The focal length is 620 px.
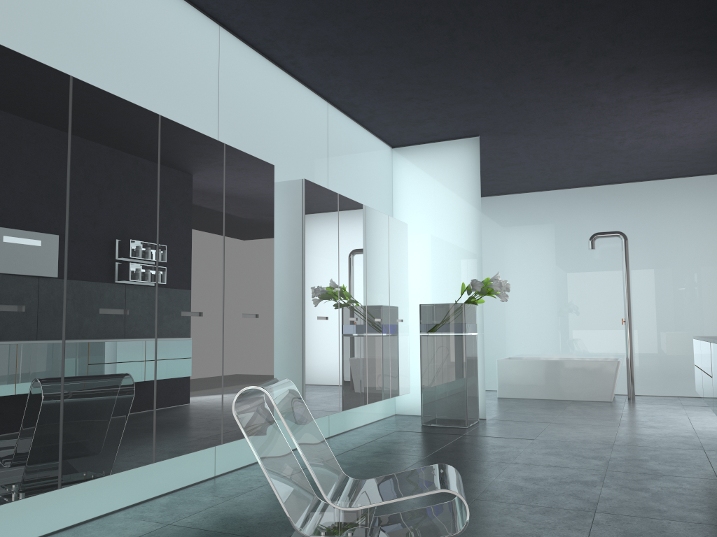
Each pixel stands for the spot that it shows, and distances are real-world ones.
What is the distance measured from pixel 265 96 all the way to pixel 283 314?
208 centimetres

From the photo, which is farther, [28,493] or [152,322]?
[152,322]

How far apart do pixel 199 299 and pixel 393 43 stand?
3.04 meters

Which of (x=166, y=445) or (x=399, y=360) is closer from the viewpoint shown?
(x=166, y=445)

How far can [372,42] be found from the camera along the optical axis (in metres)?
5.65

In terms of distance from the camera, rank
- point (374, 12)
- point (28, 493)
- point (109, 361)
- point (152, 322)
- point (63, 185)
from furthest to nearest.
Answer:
point (374, 12)
point (152, 322)
point (109, 361)
point (63, 185)
point (28, 493)

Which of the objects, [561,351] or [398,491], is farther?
[561,351]

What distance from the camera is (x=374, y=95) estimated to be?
22.7ft

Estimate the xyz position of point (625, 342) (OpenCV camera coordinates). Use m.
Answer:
(4.43, 1.01, 10.29)

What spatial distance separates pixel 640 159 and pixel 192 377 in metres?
8.15

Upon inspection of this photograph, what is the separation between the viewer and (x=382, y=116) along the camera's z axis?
760cm

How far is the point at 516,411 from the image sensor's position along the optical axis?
8.85 meters

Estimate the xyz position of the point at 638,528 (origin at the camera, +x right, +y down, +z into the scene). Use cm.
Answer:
(163, 144, 362)

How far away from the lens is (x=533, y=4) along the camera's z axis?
198 inches

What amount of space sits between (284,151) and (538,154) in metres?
4.67

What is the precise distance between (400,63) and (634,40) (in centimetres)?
214

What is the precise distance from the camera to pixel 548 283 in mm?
11572

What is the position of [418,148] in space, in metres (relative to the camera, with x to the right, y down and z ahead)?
(0.84, -1.88, 8.73)

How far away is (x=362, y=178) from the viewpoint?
790 centimetres

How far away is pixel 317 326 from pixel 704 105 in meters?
5.32

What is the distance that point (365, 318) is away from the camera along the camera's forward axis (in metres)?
6.84

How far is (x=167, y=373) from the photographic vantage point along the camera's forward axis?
3.98 m

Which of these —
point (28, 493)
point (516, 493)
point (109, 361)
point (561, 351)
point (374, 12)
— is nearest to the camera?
point (28, 493)
